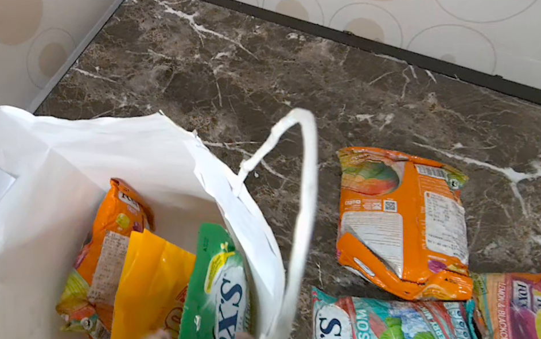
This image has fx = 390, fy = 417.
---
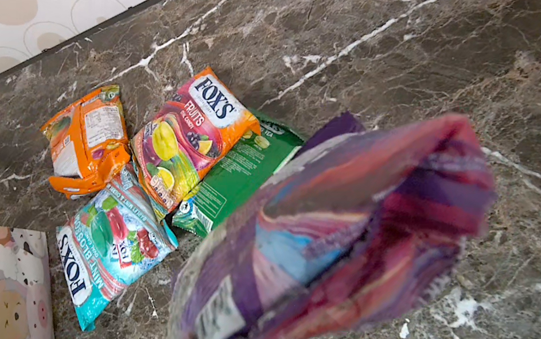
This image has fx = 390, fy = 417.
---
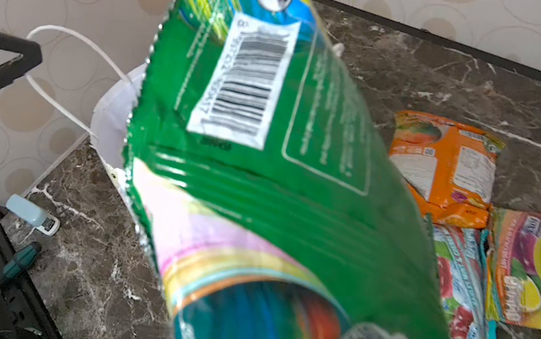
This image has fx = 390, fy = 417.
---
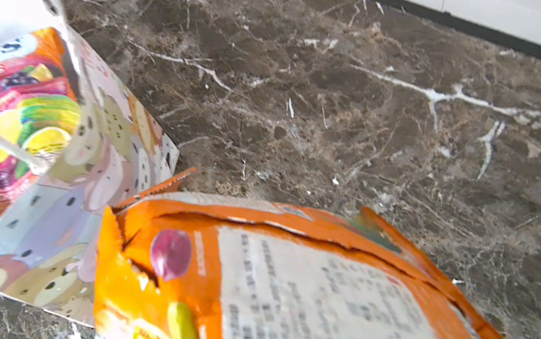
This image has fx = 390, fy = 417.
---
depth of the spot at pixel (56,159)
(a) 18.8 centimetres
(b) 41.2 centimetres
a
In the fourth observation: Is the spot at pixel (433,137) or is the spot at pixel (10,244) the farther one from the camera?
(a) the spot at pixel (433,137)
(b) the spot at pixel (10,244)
a
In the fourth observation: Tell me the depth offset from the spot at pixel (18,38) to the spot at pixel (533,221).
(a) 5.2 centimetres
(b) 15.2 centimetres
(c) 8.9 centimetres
b
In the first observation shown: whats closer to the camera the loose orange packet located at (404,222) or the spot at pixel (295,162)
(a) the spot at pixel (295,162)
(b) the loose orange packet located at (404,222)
b
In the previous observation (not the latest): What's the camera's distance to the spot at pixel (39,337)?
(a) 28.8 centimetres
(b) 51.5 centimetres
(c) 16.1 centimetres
b
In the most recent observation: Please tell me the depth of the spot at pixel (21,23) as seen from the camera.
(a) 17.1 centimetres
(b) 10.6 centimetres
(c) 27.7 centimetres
c
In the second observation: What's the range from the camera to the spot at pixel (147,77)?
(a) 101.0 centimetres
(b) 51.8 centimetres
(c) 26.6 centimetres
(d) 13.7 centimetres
b
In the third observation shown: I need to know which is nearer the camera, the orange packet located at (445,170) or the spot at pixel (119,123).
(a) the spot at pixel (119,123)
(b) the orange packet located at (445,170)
a
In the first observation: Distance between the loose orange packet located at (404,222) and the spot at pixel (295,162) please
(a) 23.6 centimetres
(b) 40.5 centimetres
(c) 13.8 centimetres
c
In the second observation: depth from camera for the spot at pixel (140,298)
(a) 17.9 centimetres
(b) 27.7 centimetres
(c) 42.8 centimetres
c
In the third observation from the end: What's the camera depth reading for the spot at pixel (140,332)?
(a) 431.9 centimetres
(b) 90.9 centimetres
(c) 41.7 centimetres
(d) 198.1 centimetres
c
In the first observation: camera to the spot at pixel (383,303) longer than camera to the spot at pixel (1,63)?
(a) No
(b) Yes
a
